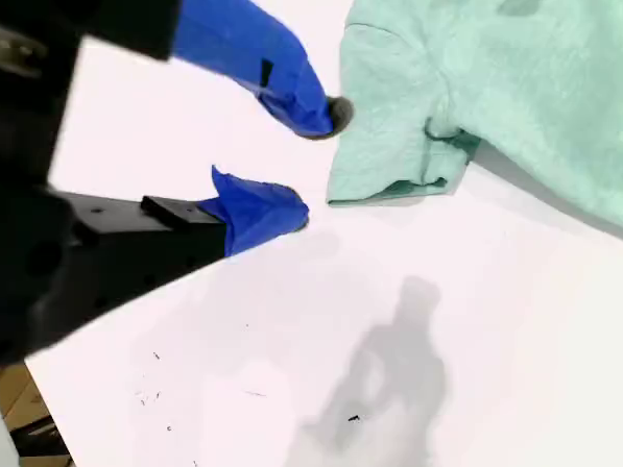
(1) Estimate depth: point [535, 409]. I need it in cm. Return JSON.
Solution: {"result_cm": 12.7}
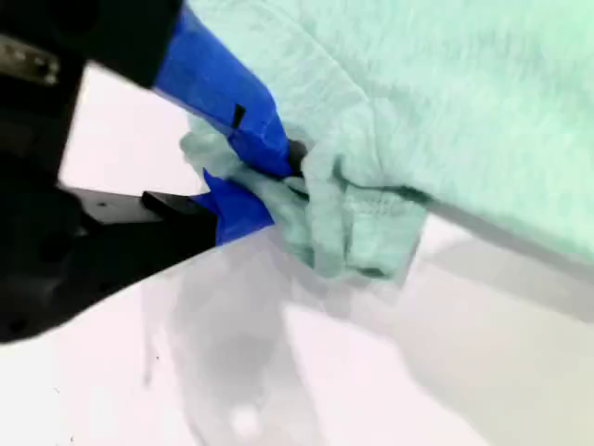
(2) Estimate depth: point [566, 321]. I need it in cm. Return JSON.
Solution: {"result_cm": 6.9}
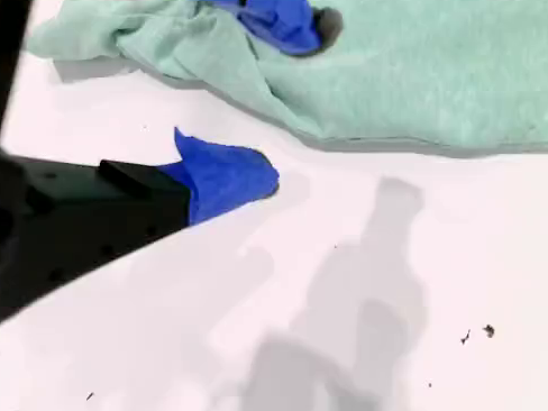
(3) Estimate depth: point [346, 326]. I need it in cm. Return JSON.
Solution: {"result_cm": 15.4}
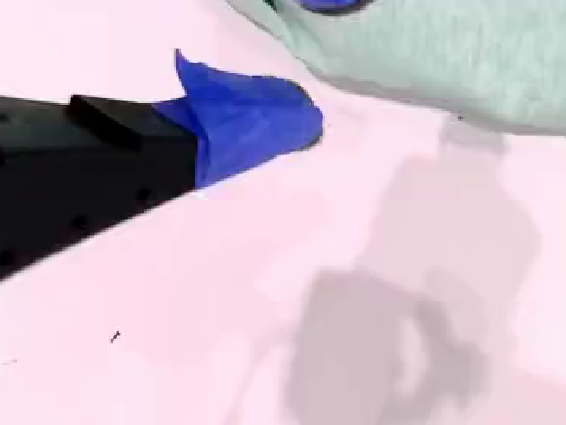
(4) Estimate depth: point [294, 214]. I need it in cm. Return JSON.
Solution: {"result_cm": 18.1}
